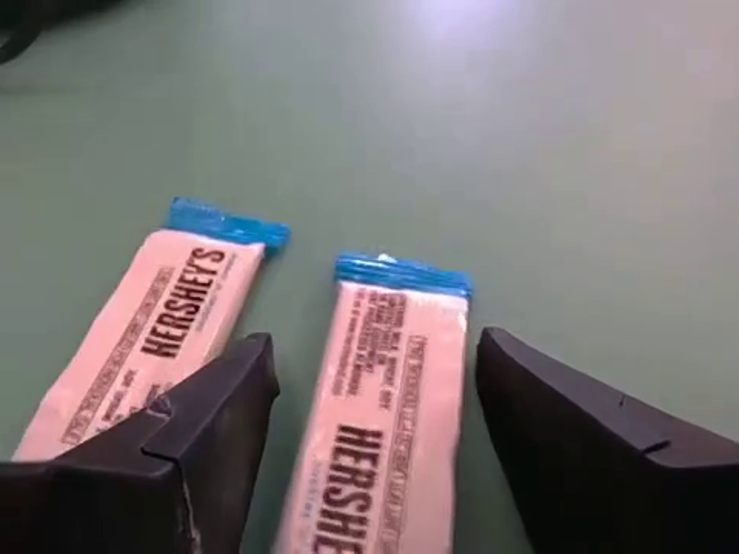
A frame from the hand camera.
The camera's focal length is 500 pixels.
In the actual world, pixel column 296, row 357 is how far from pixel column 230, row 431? About 3.3 cm apart.
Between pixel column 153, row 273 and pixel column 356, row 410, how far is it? The distance is about 5.7 cm.
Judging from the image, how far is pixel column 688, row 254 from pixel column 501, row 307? Roughly 4.8 cm.
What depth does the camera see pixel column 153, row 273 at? 11.2 cm, roughly.
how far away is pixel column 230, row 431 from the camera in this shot It's 7.3 cm away.
